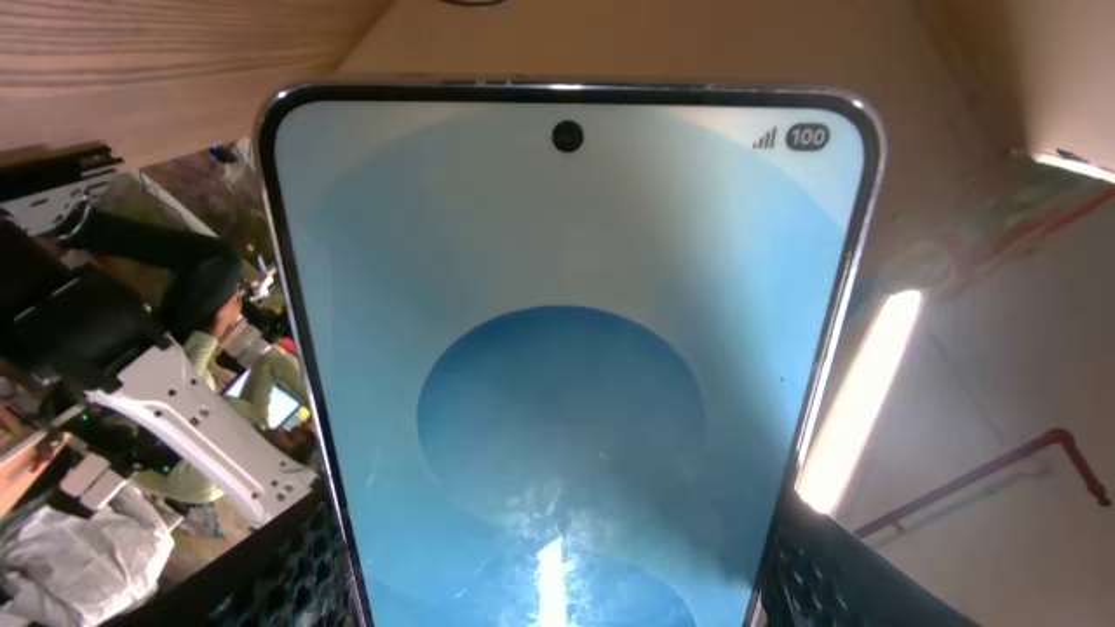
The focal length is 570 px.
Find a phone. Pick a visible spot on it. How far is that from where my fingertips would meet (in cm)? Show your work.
Where the fingertips would meet: pixel (552, 515), depth ≈ 9.5 cm
Phone: pixel (570, 246), depth ≈ 7.5 cm
Ahead = object depth - fingertip depth = 7.5 - 9.5 = -2.0 cm
Right of the fingertips ≈ 0.3 cm
Down from the fingertips ≈ -4.3 cm
Straight-line distance = √(ahead² + right² + down²) = √((-2.0)² + 0.3² + (-4.3)²) = 4.8 cm
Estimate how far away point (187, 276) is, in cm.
164.5
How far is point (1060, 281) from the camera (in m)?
2.174
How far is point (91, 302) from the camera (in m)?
0.416
